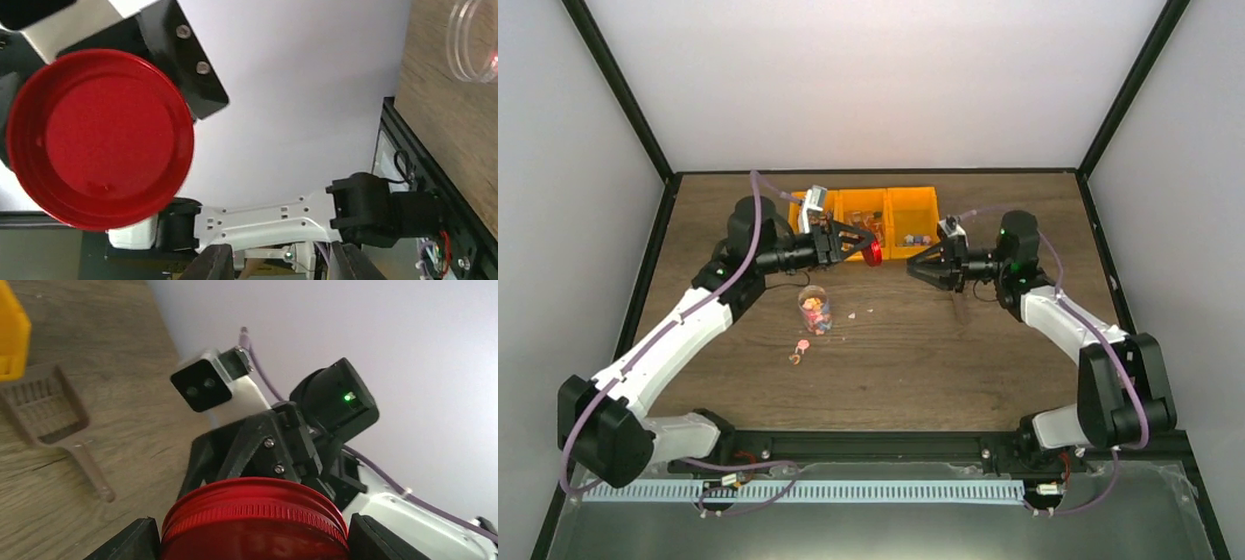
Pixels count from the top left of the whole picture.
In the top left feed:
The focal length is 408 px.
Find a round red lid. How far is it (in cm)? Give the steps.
Pixel: (100, 139)
Edges: (21, 185), (181, 93)
Span in pixels = √((181 - 21)² + (185 - 93)²) = 185 px
Actual span ≈ 6.6 cm
Distance from the camera = focal length · actual span / span in pixels = 408 · 6.6 / 185 = 14.6 cm
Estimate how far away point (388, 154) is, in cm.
77.3
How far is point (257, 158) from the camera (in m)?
0.874
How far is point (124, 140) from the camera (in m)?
0.157
